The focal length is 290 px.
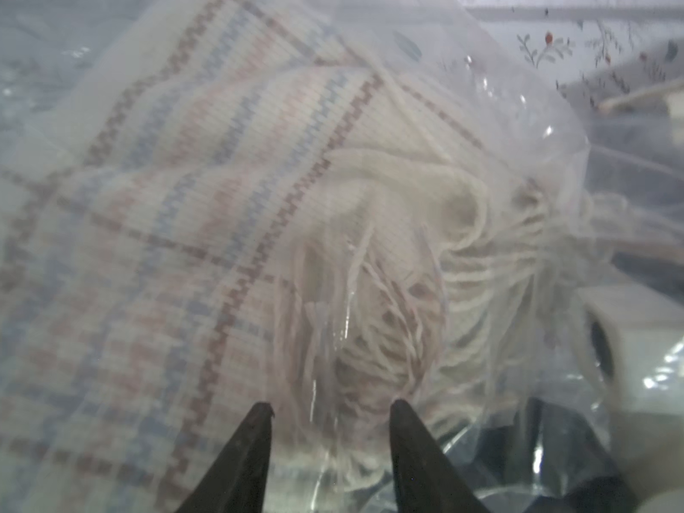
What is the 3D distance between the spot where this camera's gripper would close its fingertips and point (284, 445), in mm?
28

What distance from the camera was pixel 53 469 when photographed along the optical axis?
0.09 metres

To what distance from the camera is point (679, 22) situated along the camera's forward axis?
0.839ft

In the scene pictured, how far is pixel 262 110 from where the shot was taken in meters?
0.12

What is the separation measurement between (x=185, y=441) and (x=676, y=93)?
0.34 m

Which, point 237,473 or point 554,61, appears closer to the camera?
point 237,473

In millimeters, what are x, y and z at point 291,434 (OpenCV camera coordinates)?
(-19, 62, 107)

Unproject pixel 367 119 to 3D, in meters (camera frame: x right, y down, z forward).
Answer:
(0.011, -0.053, 0.119)

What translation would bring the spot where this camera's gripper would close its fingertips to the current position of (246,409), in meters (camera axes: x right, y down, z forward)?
(-0.035, 0.003, 0.011)

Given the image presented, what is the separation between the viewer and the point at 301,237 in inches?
4.45

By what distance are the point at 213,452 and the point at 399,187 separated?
0.380 feet

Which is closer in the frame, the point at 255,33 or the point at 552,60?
the point at 255,33

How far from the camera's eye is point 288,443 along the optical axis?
10.6 centimetres

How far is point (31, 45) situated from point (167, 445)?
0.18m

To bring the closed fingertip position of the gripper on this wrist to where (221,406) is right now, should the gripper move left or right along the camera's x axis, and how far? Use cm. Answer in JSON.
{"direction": "left", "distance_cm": 4.4}

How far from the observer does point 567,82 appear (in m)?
0.22

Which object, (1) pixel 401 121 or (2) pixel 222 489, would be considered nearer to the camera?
(2) pixel 222 489

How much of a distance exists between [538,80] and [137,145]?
25.9cm

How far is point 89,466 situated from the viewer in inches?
3.71

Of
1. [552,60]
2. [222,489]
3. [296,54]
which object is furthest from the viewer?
[552,60]

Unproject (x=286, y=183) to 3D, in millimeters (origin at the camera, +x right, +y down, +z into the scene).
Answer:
(-22, -27, 113)

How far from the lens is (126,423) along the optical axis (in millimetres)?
99

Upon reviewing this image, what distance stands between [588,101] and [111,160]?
0.31 meters

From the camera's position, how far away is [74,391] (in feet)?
0.33

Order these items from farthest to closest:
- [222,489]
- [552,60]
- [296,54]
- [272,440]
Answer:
[552,60]
[296,54]
[272,440]
[222,489]

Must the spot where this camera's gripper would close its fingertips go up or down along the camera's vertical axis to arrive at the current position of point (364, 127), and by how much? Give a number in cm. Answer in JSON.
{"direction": "up", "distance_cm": 10.0}

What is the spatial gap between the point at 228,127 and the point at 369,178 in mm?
61
